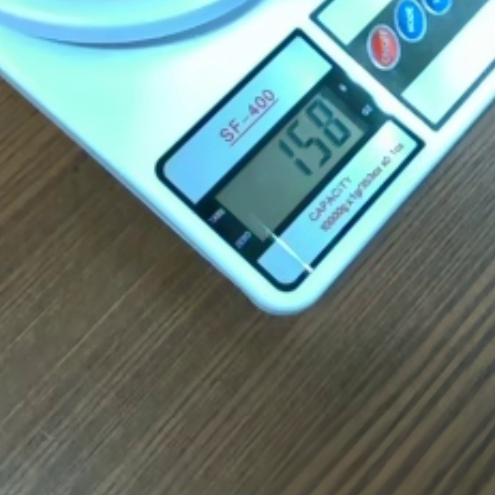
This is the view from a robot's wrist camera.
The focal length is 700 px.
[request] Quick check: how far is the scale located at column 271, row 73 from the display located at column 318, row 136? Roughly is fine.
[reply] 25 mm
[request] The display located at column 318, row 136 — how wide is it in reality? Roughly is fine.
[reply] 21 mm
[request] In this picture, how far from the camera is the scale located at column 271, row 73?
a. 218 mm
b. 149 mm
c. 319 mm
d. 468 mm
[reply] a
